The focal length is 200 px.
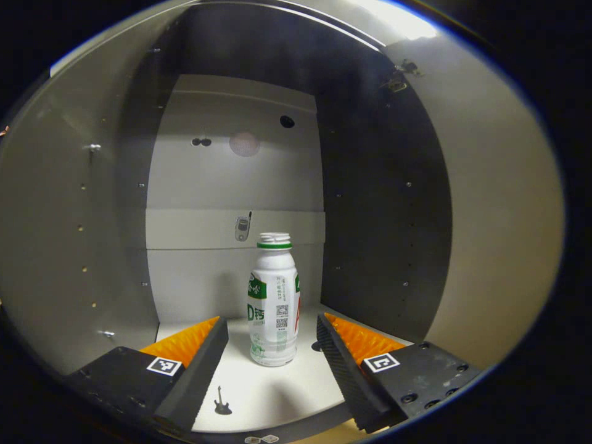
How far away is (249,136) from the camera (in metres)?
0.358

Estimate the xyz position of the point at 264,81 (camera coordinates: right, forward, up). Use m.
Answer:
(-0.061, 0.372, 0.399)

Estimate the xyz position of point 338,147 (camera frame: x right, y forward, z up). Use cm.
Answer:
(9.5, 38.9, 17.9)

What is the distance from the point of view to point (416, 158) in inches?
9.19

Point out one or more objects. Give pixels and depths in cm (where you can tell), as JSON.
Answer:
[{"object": "cabinet door", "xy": [497, 216]}, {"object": "pale shelf", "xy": [275, 394]}, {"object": "white bottle", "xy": [274, 302], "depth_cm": 19.9}]

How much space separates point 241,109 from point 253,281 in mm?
386

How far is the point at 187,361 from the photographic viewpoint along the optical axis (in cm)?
6.8

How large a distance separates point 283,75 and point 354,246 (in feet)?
1.506

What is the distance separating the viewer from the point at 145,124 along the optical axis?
0.187 m

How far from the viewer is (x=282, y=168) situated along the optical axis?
393 mm

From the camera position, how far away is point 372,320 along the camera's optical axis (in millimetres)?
299

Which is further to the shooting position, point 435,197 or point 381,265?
point 381,265

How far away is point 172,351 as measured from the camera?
0.240ft

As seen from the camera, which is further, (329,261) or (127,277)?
(329,261)

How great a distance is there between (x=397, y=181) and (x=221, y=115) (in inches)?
14.06

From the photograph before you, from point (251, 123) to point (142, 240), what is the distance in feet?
1.088

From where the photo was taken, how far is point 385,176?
0.957 ft

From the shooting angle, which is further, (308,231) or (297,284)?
(308,231)
